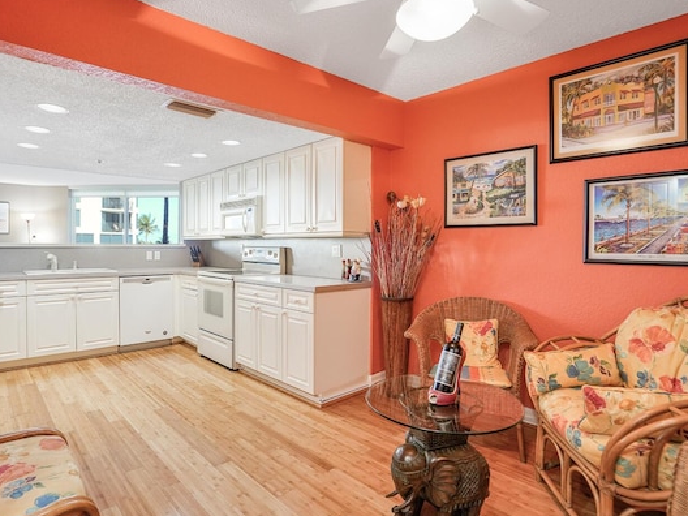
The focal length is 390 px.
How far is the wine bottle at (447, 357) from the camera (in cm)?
170.4
